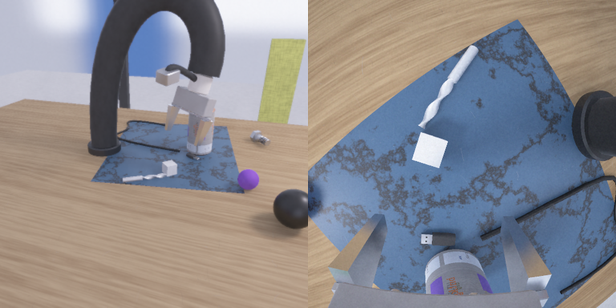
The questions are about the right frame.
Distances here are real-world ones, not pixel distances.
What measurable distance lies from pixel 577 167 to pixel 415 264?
0.230 m

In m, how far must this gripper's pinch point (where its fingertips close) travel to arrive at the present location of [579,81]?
0.233

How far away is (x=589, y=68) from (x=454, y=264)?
0.287 meters

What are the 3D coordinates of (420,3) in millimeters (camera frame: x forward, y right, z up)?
(188, -45, 164)

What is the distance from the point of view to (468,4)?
0.197 metres

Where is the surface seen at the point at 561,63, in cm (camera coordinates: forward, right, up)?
(22.4, 12.2, 11.1)

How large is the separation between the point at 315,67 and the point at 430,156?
0.530 feet

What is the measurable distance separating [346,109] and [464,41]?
0.461 feet

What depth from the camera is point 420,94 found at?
0.201 m

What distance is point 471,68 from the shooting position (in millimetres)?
206

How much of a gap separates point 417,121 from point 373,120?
45 mm

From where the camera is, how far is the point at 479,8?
0.199 m

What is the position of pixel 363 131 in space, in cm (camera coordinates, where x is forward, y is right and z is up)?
(19.5, -9.8, 2.3)

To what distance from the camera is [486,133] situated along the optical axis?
0.710 ft

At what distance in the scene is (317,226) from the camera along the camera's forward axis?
19.5 centimetres

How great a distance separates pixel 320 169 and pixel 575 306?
0.466m

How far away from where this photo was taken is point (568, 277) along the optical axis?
26.7 cm

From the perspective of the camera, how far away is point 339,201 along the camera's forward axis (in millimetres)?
197

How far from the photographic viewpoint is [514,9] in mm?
206
